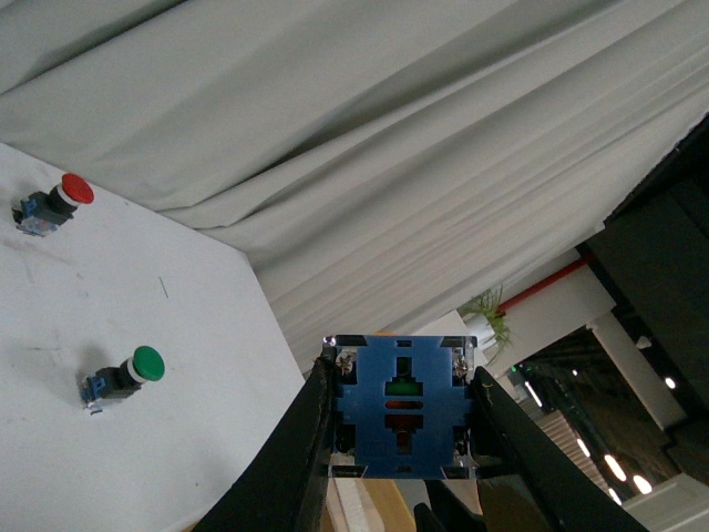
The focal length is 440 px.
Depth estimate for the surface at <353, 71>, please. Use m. roughly 0.631 metres
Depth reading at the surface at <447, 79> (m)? roughly 0.737 metres
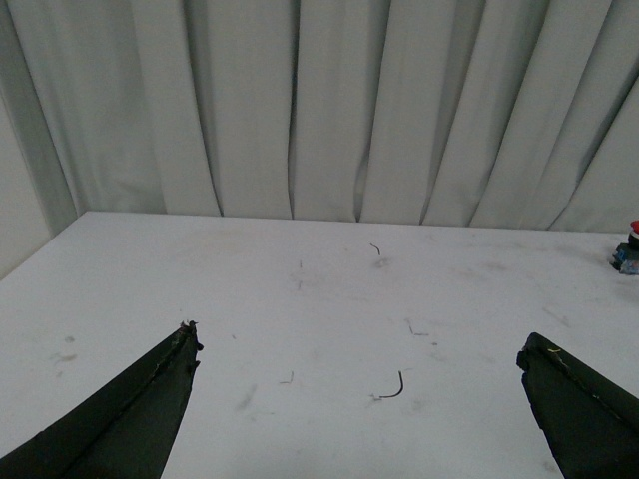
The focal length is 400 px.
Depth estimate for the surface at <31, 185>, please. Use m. roughly 0.579 metres
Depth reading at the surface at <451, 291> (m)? roughly 0.547 metres
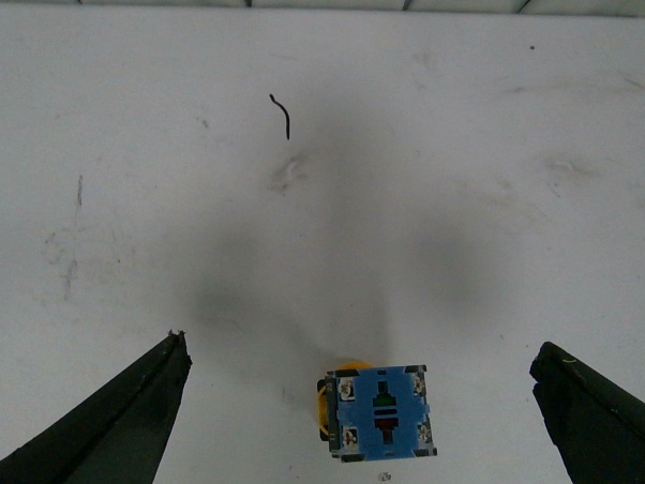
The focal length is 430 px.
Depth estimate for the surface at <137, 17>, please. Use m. roughly 0.288 metres
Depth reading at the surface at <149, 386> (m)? roughly 0.079 metres
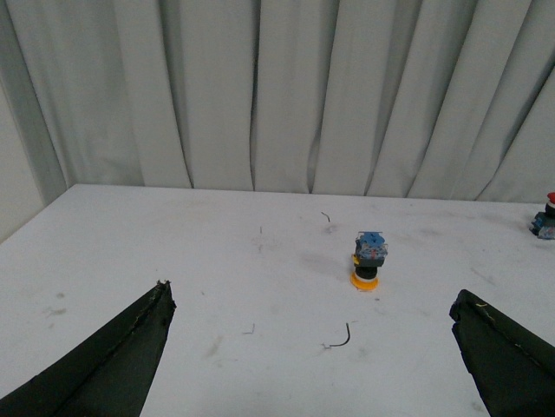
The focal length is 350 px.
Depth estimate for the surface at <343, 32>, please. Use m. roughly 0.513 metres
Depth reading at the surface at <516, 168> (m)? roughly 0.651 metres
